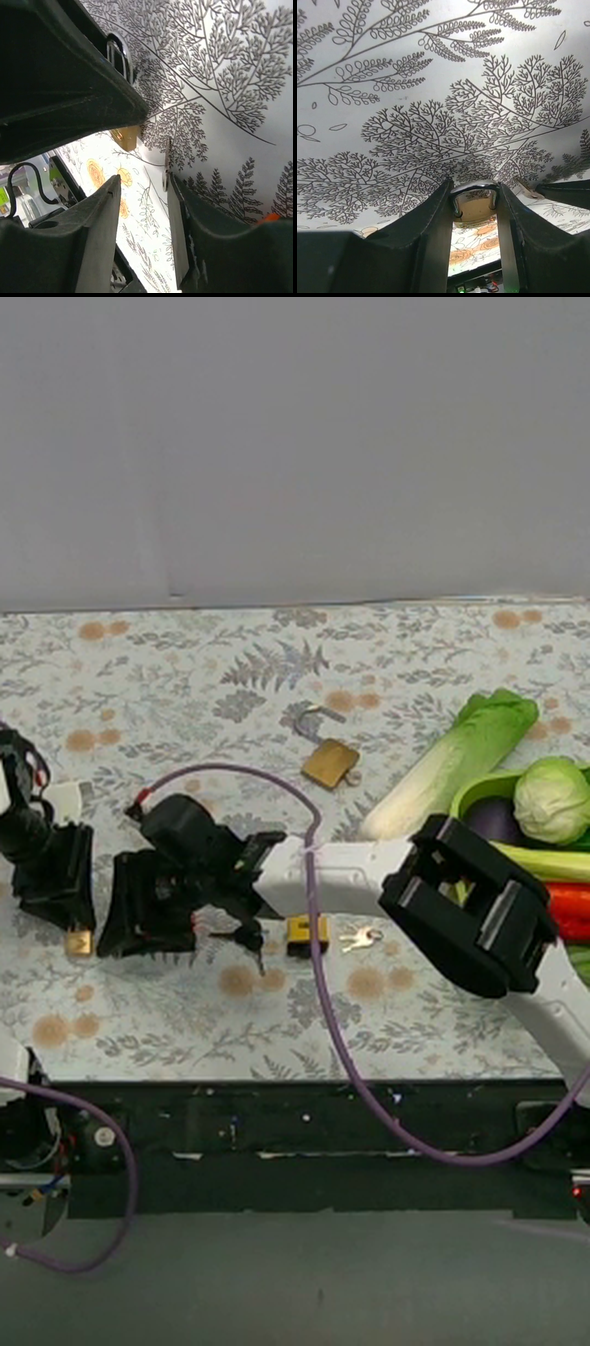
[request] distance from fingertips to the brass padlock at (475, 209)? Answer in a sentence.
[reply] The gap between the jaw tips and the brass padlock at (475, 209) is about 0.017 m.
